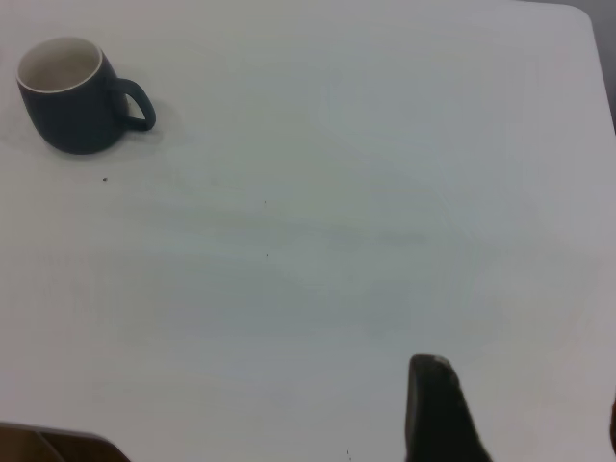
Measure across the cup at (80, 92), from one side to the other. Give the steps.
Real span ≈ 8.9 cm
Opposite edges: (29, 115), (116, 77)
Span in the image = √((116 − 29)² + (115 − 77)²) = 95 px
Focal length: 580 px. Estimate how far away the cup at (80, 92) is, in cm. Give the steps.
Distance = focal length × real span / span in the image = 580 × 8.9 / 95 = 54.3 cm
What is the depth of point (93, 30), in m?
0.71
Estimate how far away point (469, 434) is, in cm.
9.6
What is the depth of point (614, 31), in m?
0.78
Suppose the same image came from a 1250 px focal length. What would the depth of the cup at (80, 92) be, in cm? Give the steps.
Distance = focal length × real span / span in the image = 1250 × 8.9 / 95 = 117.1 cm
